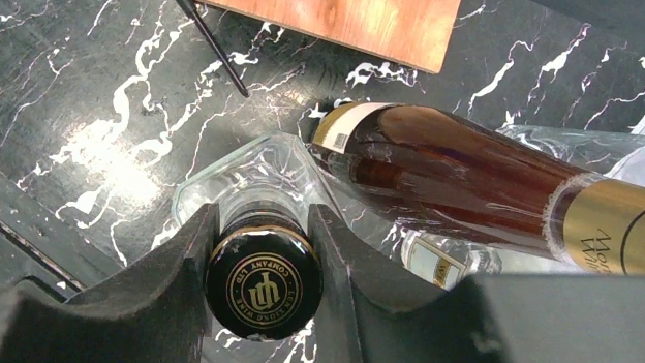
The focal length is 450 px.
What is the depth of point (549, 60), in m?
0.422
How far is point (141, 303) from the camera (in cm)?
6.7
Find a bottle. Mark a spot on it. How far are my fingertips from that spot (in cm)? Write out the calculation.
Where the fingertips would meet: pixel (265, 210), depth ~ 14.9 cm
Bottle: pixel (439, 174), depth ~ 20.9 cm
Forward = object depth - fingertip depth = 20.9 - 14.9 = 6.0 cm
Right of the fingertips ~ 8.0 cm
Down from the fingertips ~ -0.9 cm
Total distance = sqrt(forward**2 + right**2 + down**2) = sqrt(6.0**2 + 8.0**2 + (-0.9)**2) = 10.0 cm
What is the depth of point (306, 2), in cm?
36.7
